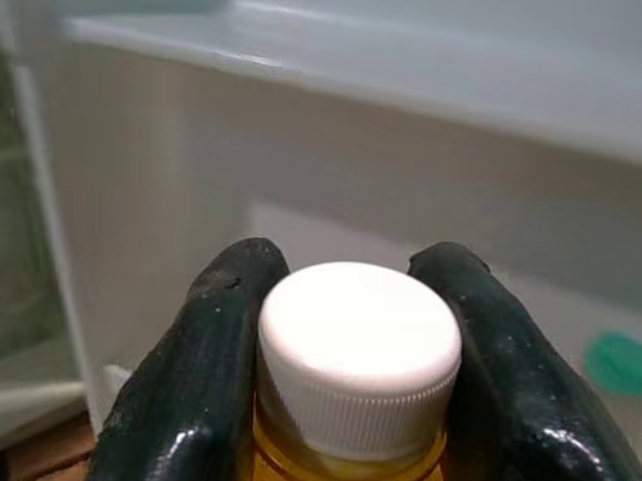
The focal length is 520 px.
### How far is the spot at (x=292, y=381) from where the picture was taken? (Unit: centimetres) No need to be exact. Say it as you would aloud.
Six centimetres

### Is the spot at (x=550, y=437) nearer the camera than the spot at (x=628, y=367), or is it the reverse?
The spot at (x=550, y=437)

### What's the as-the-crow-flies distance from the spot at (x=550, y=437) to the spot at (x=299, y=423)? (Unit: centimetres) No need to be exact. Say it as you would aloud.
Three centimetres

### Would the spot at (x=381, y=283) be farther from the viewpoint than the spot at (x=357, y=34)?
Nope

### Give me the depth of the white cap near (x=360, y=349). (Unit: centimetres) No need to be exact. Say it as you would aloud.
Seven centimetres

